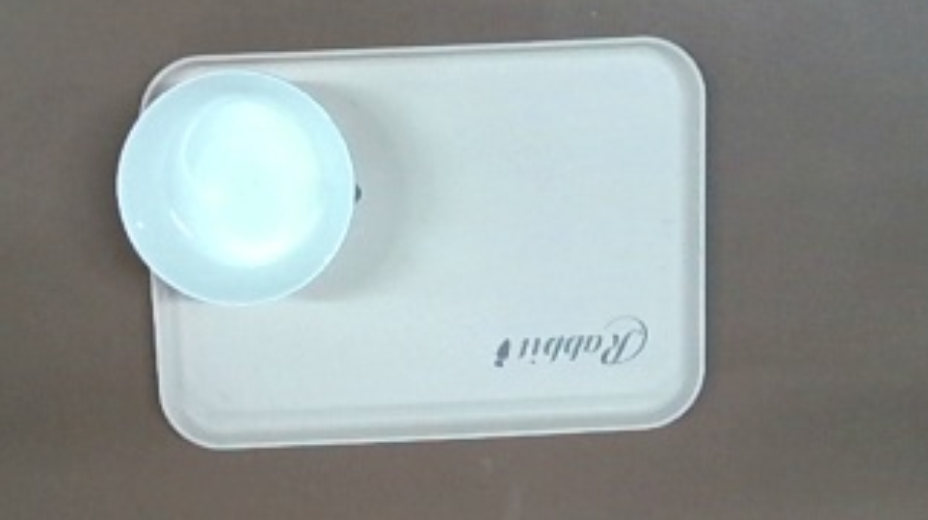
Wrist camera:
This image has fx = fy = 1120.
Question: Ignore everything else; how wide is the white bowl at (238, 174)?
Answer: 12.0 cm

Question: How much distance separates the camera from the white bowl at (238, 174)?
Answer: 59.8 cm

